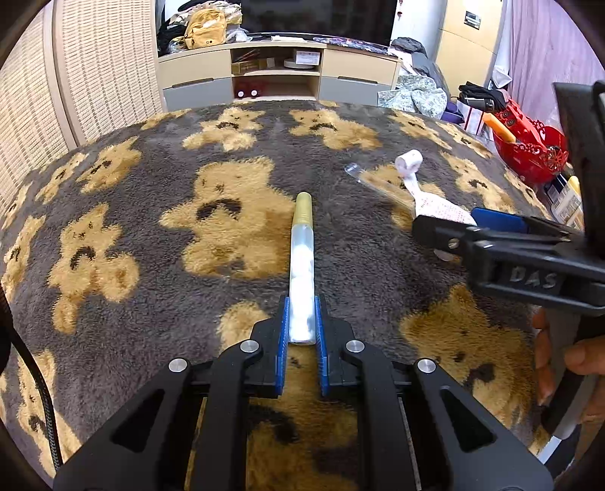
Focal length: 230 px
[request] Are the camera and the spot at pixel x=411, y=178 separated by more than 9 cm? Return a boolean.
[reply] True
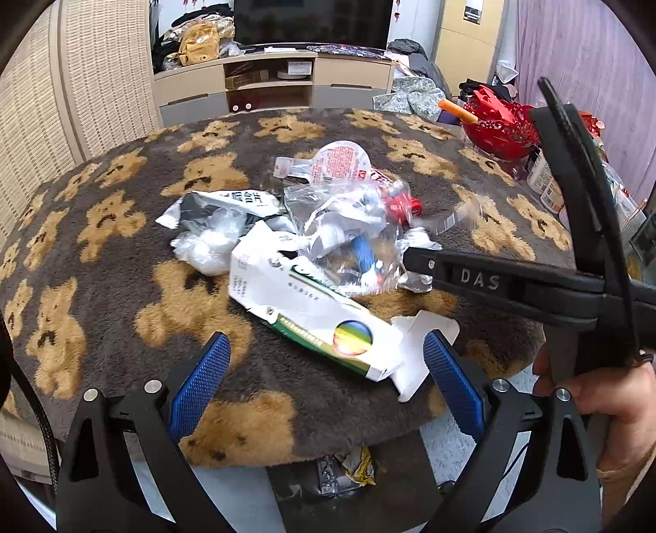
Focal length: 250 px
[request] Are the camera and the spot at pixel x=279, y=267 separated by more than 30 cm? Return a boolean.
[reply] False
